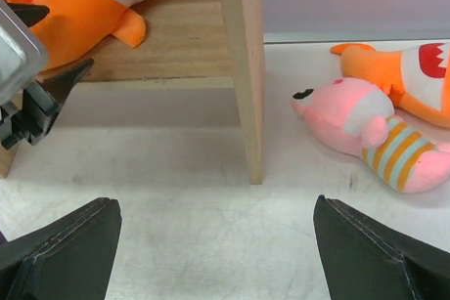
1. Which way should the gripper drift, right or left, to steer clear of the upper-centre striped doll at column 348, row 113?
left
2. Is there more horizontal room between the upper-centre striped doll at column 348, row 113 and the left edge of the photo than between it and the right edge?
yes
